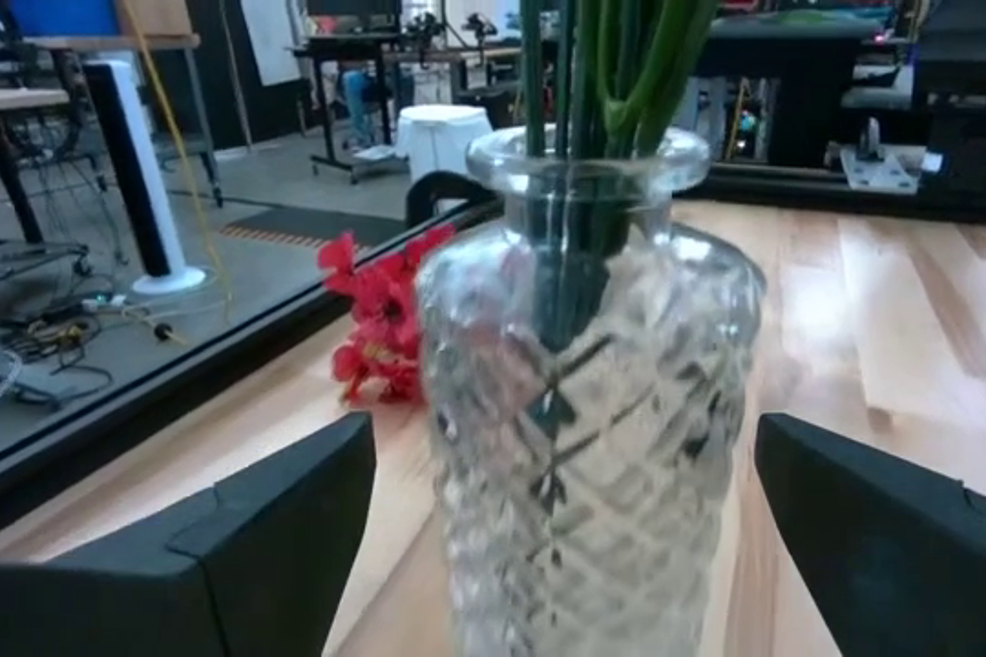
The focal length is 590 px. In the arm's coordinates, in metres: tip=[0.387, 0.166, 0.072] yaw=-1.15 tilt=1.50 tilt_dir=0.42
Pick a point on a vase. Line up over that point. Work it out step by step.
Vase: at (590, 303)
Where the gripper would land: below the picture
Gap right in the picture ~ 0.000 m
Gap up in the picture ~ -0.020 m (as if seen from straight overhead; perspective puts the point's pixel above the landing spot)
Picture right, in the arm's axes = (cos(yaw), sin(yaw)) = (cos(-1.15), sin(-1.15)) = (0.408, -0.913)
Picture up, in the arm's axes = (-sin(yaw), cos(yaw)) = (0.913, 0.408)
Move = gap right * picture right + gap up * picture up = 0.000 * (0.408, -0.913) + (-0.020) * (0.913, 0.408) = (-0.018, -0.008) m
New position = tip + move = (0.387, 0.166) + (-0.018, -0.008) = (0.369, 0.158) m
Length of the move = sqrt((-0.018)**2 + (-0.008)**2) = 0.01970 m
Lined up to begin with (within 0.02 m)? 0.01970 < 0.02, so yes
